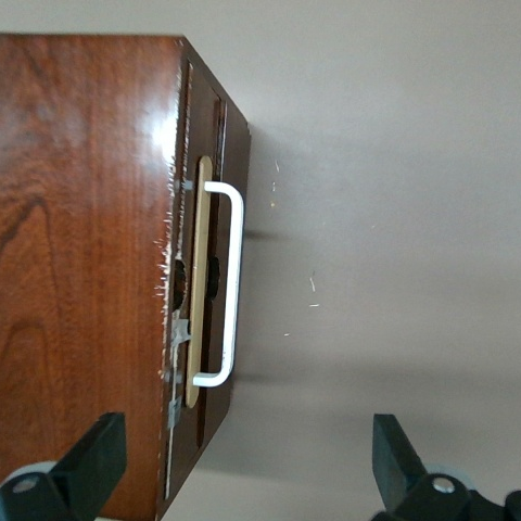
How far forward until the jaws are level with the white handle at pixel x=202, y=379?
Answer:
17.2 cm
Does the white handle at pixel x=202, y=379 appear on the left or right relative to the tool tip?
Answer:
Left
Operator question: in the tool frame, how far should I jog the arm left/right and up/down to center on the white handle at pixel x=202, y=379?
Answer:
5.0 cm left, 4.5 cm down
